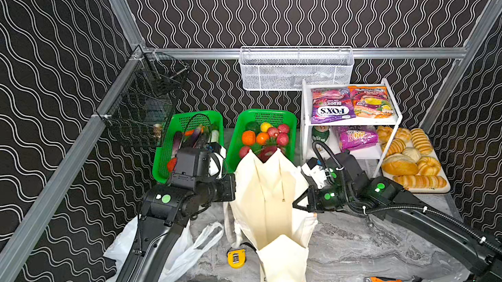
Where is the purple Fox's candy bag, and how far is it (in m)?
(327, 104), 0.794 m
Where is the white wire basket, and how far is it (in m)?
(272, 68), 1.037 m
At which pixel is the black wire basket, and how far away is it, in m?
(140, 111), 0.953 m
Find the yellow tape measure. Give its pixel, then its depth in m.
(237, 258), 0.839 m
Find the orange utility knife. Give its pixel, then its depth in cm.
(377, 281), 80.4 cm
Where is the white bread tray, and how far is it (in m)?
(444, 190), 1.013 m
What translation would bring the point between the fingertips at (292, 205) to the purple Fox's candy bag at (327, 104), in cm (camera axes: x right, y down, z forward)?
11.0, -29.8, 7.5
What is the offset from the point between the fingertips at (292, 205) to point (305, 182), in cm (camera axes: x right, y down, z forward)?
3.7, -6.5, -0.9
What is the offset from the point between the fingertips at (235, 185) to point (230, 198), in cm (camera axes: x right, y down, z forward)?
1.0, 2.0, -10.7
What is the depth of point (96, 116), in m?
0.705
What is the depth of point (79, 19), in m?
0.674
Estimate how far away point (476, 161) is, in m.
0.907
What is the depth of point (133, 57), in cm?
90.6
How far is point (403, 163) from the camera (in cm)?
102.0
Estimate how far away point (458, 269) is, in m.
0.839
